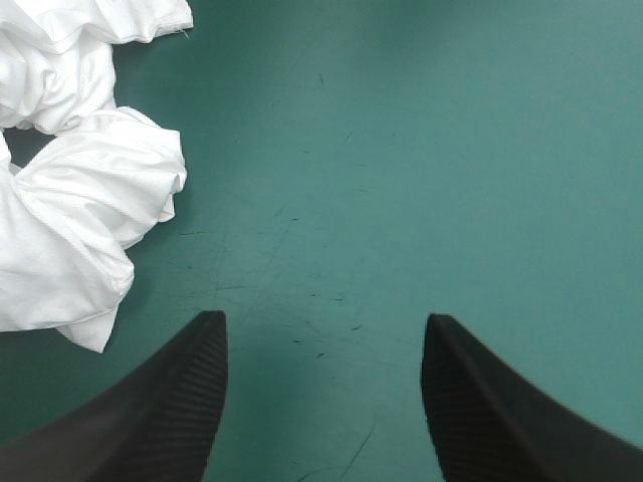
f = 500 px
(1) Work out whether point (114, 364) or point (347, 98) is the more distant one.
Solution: point (347, 98)
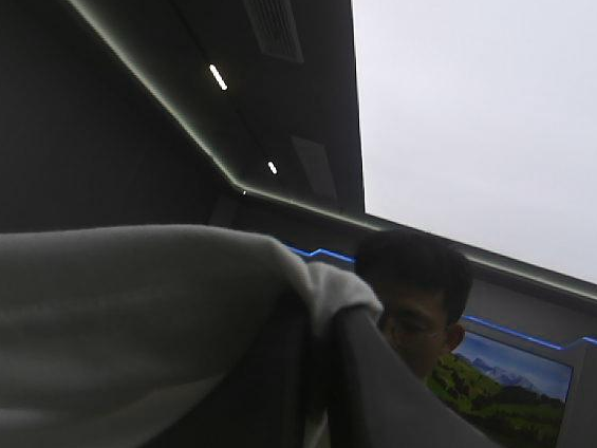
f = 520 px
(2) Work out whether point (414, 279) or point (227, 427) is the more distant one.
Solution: point (414, 279)
